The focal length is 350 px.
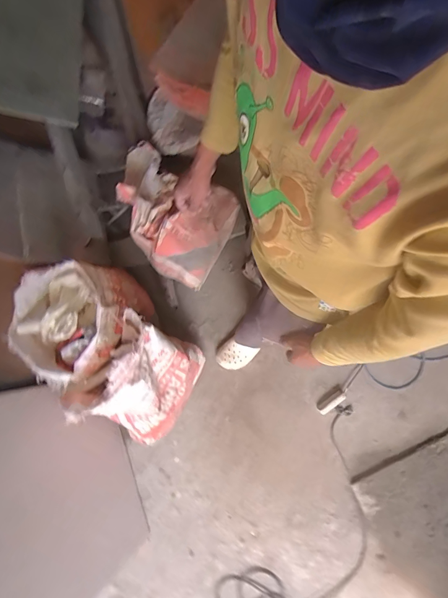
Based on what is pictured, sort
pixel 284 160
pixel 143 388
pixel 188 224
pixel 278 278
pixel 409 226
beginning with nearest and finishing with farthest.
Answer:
pixel 409 226
pixel 284 160
pixel 278 278
pixel 143 388
pixel 188 224

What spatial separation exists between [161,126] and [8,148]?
21.98 inches

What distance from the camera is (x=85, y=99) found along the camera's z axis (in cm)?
142.8

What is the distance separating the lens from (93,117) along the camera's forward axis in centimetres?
147.9

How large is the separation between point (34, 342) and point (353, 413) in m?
1.100

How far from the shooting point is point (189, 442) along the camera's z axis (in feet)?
4.206

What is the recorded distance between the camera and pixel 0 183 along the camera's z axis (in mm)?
1154

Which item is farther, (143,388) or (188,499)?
(188,499)

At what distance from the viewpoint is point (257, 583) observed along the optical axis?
46.75 inches

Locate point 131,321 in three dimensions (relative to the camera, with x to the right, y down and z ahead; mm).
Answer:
(-261, 64, 984)

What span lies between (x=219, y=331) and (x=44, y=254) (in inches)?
27.65

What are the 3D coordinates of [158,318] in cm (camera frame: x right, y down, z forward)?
(-24.5, 7.3, 129.8)

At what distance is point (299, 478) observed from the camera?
1252mm

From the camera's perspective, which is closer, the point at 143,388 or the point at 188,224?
the point at 143,388

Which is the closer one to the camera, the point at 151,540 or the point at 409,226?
the point at 409,226

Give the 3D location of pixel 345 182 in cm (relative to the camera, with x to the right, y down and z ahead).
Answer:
(7.8, -7.5, 22.3)

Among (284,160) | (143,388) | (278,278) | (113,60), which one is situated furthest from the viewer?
(113,60)

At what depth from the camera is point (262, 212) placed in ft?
1.190

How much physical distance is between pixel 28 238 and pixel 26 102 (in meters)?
0.446

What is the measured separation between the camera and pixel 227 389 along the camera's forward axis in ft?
4.282

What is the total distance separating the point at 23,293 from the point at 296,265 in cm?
85.4

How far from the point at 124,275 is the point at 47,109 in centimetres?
64.6

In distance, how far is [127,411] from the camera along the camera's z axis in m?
1.029
